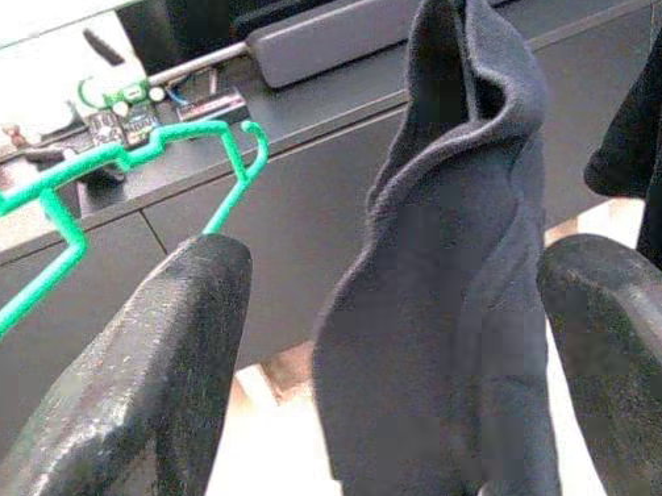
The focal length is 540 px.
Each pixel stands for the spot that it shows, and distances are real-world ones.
distance from the spot at (575, 254) to the spot at (344, 20) is roughly 78 cm
distance from the spot at (612, 361) to the spot at (137, 95) is roughly 95 cm
distance from the spot at (261, 80) to the spot at (558, 301) is roughly 83 cm
Depth-wise, of the spot at (121, 82) and the spot at (558, 301), the nearer is the spot at (558, 301).
